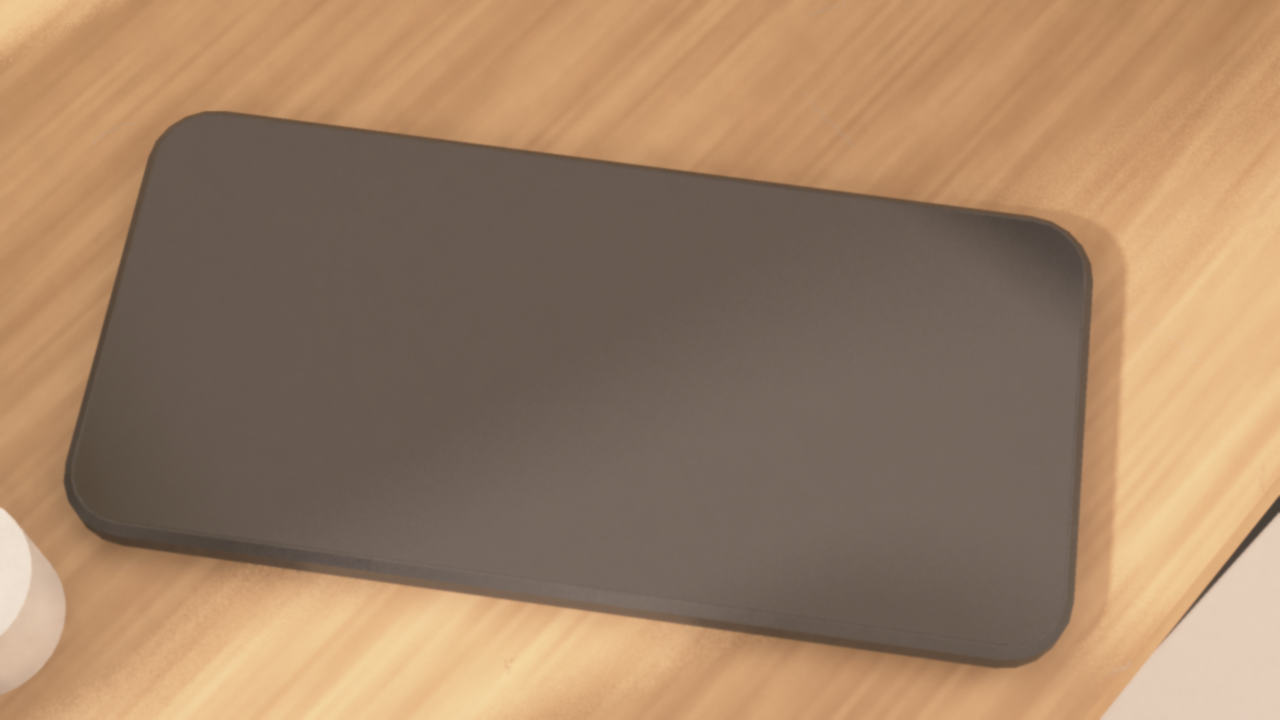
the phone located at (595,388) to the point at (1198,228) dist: 4.3 inches.
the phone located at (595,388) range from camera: 13.1 inches.
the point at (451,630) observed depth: 12.8 inches.
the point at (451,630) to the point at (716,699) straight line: 1.7 inches.
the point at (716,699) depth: 12.6 inches.
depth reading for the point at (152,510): 12.7 inches.
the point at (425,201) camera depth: 13.6 inches.
